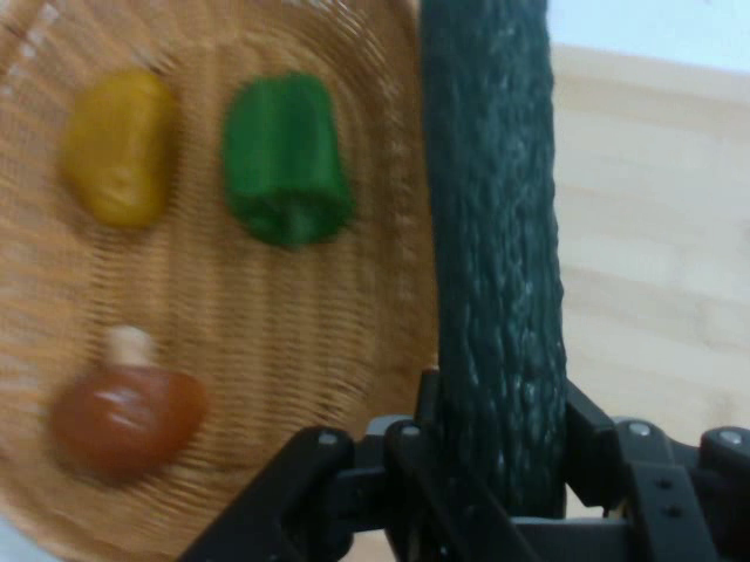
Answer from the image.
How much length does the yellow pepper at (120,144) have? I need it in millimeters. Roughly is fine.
87 millimeters
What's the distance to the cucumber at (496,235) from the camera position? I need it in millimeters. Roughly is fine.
143 millimeters
